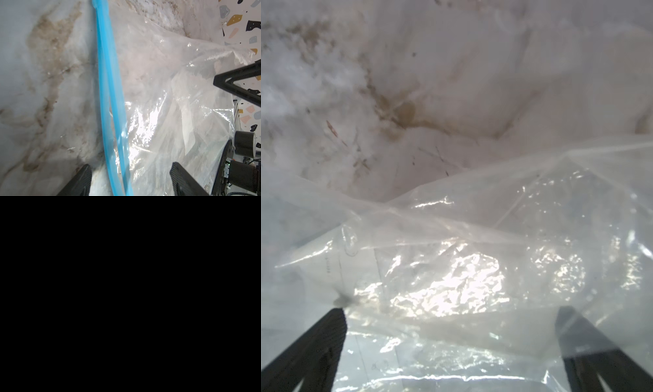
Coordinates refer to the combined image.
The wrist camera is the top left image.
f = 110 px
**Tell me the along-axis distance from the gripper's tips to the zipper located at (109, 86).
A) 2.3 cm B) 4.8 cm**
B) 4.8 cm

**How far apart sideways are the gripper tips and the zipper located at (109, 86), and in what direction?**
2.0 cm to the left

